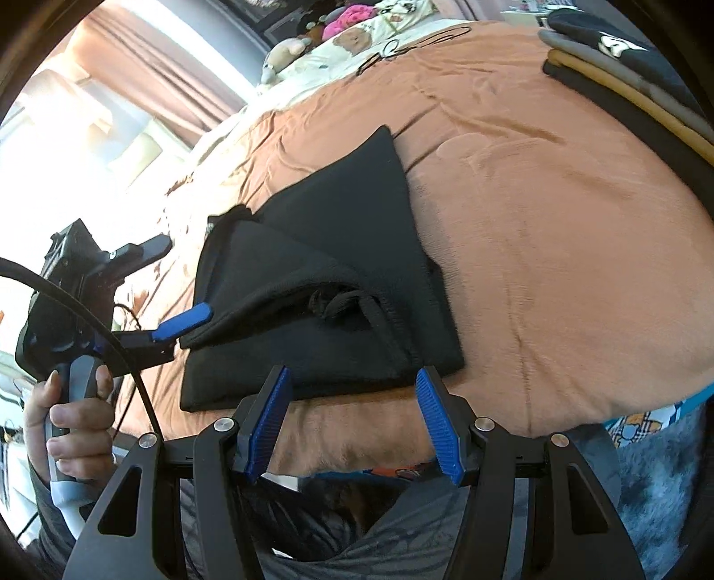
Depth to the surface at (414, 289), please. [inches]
6.6
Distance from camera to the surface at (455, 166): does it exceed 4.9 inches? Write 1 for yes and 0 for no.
1
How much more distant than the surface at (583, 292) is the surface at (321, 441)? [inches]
2.1
